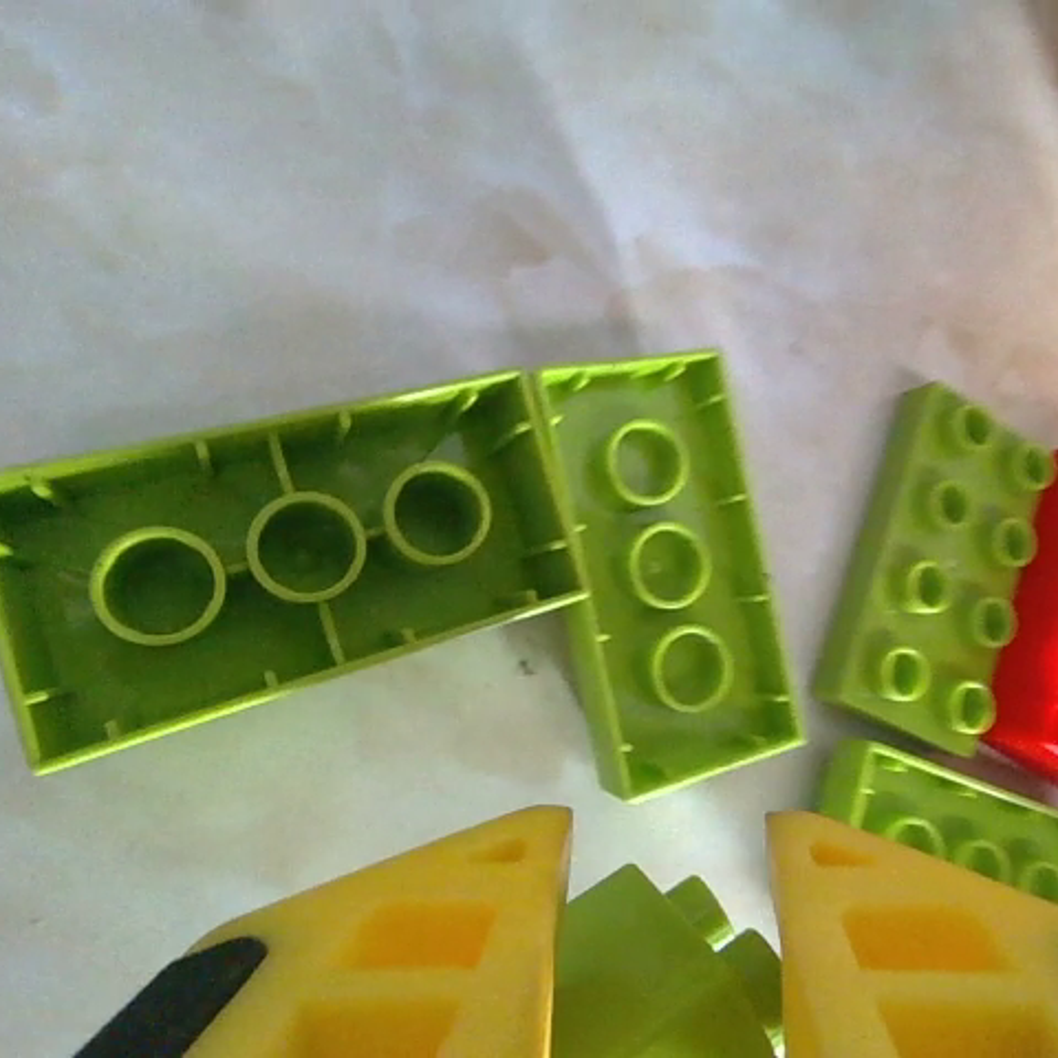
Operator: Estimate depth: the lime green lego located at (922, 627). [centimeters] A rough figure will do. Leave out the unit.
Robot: 15
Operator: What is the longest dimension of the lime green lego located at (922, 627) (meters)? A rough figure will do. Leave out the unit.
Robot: 0.06
